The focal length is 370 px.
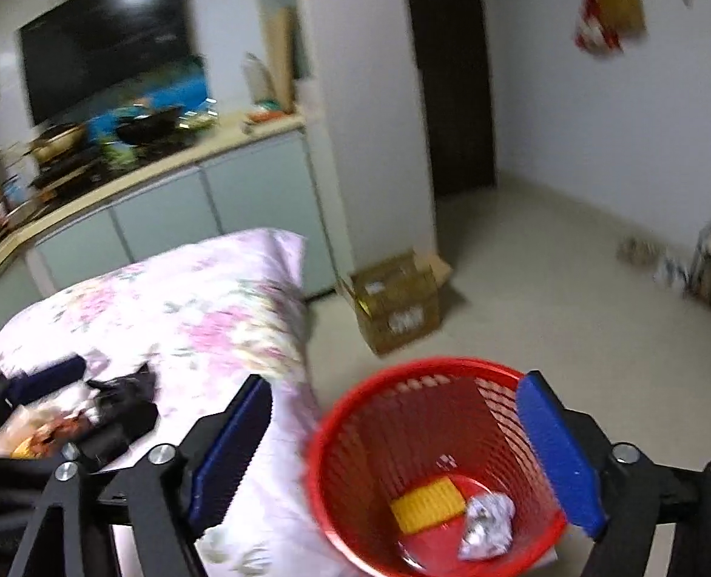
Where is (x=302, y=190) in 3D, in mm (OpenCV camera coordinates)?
(-200, -360, 1343)

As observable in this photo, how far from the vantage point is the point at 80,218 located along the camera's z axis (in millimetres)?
1044

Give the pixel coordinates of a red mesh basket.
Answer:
(415, 370)

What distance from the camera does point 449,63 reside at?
6.146ft

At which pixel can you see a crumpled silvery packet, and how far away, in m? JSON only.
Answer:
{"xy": [486, 528], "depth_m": 0.302}

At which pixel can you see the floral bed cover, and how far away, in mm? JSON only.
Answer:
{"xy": [185, 322], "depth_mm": 429}

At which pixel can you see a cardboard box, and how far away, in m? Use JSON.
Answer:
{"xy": [398, 297], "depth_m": 1.181}

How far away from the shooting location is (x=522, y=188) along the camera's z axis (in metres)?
2.207

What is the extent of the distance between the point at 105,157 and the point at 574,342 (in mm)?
2134

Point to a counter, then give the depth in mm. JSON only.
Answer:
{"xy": [127, 182], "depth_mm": 1078}

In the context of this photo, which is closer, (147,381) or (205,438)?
(205,438)

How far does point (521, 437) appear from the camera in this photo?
0.990 feet

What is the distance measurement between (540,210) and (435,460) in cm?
195.8

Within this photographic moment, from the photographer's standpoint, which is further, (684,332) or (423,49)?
(423,49)

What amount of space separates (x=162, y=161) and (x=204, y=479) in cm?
131.0

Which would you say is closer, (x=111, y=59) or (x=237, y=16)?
(x=111, y=59)

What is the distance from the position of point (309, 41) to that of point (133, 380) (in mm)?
943

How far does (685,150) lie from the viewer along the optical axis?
1060 millimetres

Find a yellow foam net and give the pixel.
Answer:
(427,503)

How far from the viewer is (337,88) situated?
953 millimetres

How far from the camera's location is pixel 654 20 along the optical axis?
0.876 metres

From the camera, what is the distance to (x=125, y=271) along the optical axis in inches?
22.90

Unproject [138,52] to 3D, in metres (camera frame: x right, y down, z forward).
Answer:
(-0.978, -1.001, 1.171)
